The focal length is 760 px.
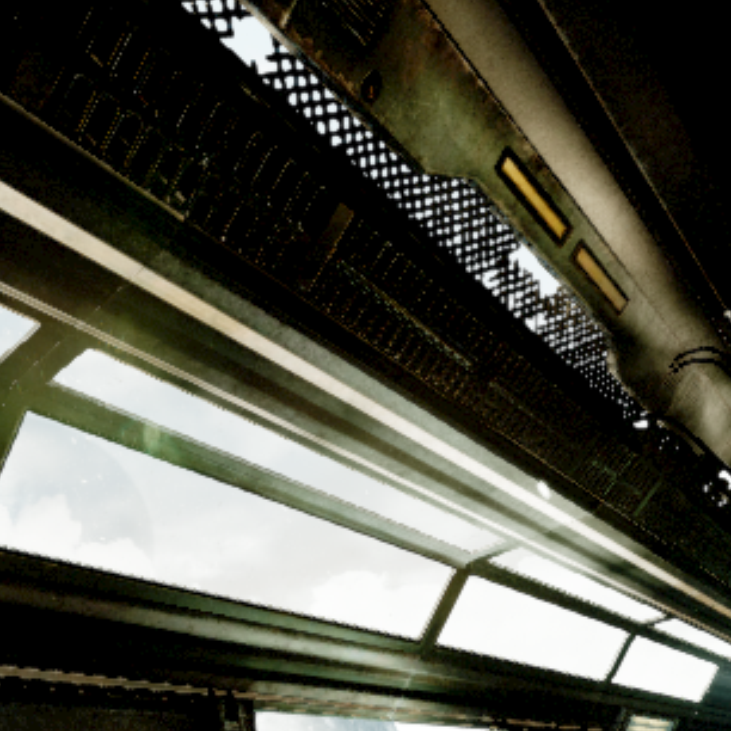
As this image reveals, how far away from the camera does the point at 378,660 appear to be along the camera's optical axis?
498 centimetres

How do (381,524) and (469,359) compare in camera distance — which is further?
(381,524)

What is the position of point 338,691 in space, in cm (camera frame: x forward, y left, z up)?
(475, 17, -214)

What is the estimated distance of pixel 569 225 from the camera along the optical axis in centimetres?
375

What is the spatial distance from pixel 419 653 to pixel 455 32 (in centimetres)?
396

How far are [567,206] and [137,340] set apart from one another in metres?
2.00

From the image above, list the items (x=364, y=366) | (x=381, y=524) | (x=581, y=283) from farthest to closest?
(x=381, y=524)
(x=581, y=283)
(x=364, y=366)

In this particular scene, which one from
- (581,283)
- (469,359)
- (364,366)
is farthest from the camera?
(581,283)

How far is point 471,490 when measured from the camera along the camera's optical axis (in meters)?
4.44

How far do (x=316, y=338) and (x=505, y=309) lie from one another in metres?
1.03

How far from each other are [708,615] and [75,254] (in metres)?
7.79

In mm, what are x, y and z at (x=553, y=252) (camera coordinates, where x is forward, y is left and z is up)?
(3742, -810, 467)

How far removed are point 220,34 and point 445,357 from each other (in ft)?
5.41

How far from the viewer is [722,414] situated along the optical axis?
5662mm

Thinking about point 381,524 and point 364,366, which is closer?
point 364,366

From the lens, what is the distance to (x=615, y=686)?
8.16m

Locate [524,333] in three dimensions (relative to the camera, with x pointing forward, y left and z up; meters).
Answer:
(3.81, -0.72, 0.12)

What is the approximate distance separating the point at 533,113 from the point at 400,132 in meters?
0.64

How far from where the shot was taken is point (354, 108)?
2767 mm

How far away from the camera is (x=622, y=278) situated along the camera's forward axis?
419 centimetres

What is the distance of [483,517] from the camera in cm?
480

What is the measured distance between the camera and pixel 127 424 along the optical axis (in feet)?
10.5
